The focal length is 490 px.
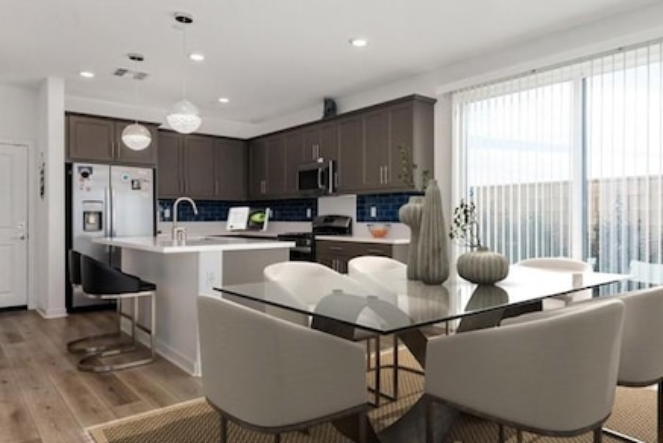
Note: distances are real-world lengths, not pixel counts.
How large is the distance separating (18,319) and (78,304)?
21.1 inches

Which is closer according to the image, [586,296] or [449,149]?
[586,296]

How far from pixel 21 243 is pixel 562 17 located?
587cm

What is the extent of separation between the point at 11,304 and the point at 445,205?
15.9 feet

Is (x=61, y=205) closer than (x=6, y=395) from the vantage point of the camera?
No

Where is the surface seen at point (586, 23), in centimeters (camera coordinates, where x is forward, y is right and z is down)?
(349, 190, -147)

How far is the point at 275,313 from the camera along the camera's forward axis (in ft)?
13.2

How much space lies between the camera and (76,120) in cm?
565

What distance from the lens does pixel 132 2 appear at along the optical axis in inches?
131

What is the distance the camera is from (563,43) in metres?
3.65

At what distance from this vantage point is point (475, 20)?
351cm

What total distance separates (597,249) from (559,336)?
2427 millimetres

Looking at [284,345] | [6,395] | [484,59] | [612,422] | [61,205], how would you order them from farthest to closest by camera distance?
[61,205]
[484,59]
[6,395]
[612,422]
[284,345]

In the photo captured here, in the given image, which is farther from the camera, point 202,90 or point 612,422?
point 202,90

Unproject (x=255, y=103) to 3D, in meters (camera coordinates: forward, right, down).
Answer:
(6.31, -0.96, -1.51)

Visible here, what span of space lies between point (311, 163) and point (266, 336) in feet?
15.1

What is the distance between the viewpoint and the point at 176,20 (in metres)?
3.62

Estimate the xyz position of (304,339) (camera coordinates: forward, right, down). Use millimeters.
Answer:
(1521, -82, 364)

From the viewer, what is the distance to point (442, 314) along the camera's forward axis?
1541mm

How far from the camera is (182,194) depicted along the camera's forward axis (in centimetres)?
677

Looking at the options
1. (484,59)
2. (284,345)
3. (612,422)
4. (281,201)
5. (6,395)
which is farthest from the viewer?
(281,201)

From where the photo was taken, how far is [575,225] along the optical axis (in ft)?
11.7

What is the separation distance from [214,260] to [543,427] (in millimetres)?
2460
